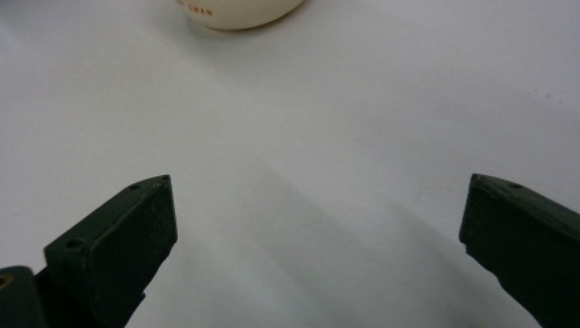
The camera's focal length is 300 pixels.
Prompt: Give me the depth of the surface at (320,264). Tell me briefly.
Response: Along the camera's viewing axis, the surface at (320,264) is 11.8 centimeters out.

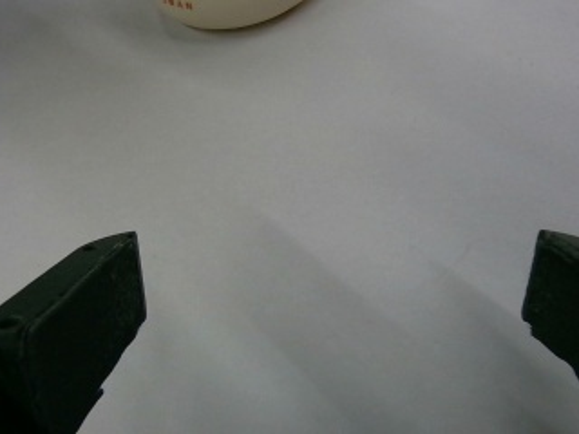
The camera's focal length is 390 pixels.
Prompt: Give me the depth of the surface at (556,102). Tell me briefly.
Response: Along the camera's viewing axis, the surface at (556,102) is 14.4 centimeters out.

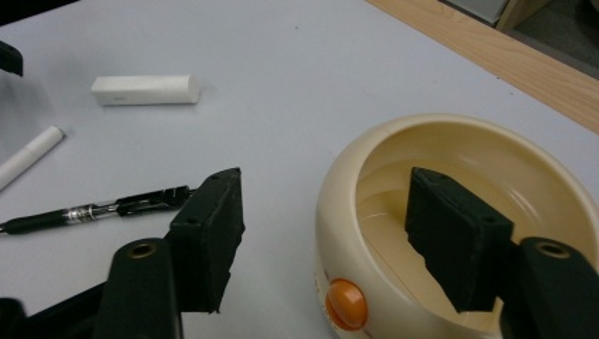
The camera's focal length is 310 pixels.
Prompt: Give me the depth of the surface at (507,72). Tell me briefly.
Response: Along the camera's viewing axis, the surface at (507,72) is 30.8 centimeters out.

